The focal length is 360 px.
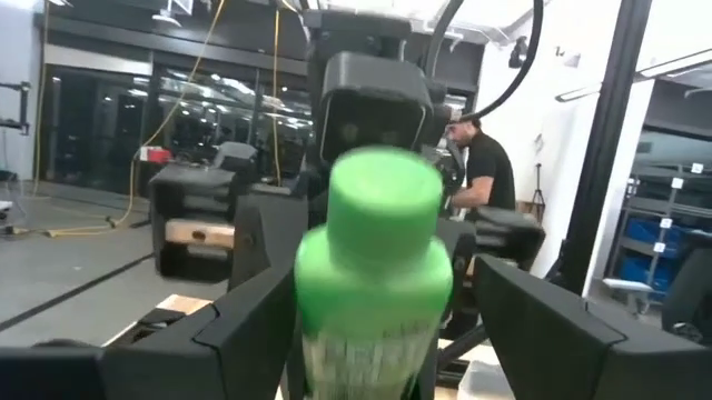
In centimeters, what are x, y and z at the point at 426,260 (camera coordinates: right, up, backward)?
(1.4, -1.2, -7.7)

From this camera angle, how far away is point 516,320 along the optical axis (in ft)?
0.274

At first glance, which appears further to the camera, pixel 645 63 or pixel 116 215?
pixel 116 215

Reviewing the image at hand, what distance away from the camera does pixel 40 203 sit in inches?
161.83

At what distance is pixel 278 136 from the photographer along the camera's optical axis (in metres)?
4.505

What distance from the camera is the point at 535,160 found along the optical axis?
437.7 cm

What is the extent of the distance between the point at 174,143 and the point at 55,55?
1714 millimetres

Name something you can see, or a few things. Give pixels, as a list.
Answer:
- person [480, 177]

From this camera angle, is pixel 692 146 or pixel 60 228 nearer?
pixel 60 228

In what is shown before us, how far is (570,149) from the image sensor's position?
160.70 inches

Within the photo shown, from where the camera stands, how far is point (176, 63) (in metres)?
4.365

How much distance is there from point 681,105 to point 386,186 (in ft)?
19.589

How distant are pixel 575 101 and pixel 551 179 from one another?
3.008 ft

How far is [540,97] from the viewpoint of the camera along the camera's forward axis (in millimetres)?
4282

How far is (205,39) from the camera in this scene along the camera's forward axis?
435.0cm

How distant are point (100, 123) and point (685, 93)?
281.66 inches

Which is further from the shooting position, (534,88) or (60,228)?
(534,88)

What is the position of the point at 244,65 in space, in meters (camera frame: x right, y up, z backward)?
(-1.399, 1.701, -4.403)
